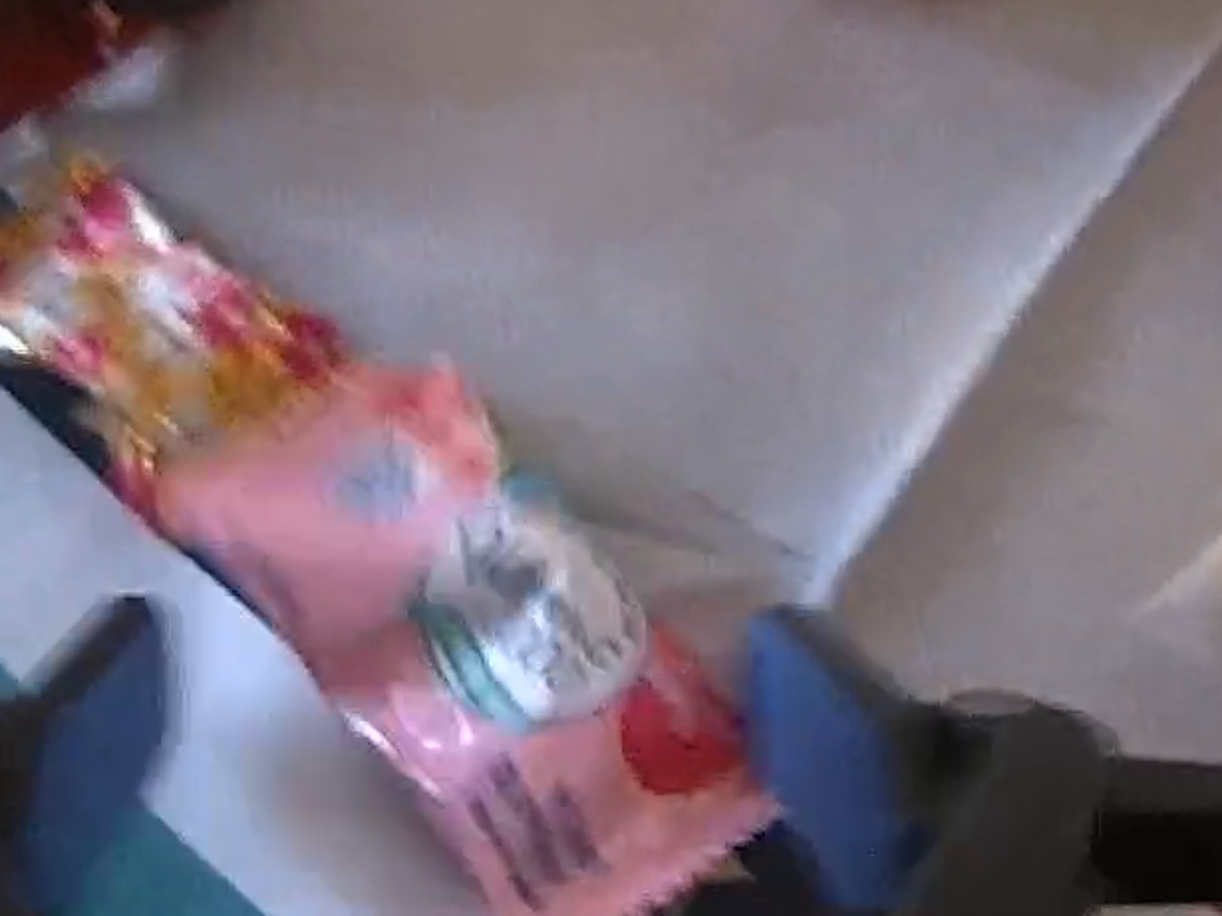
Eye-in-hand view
Estimate the camera's range to the pink snack pack near column 559, row 736.
148 millimeters.
Determine the length of the pink snack pack near column 559, row 736.
69 millimeters.
How wide is the pink snack pack near column 559, row 736 from the gripper's point of view?
32 millimeters.
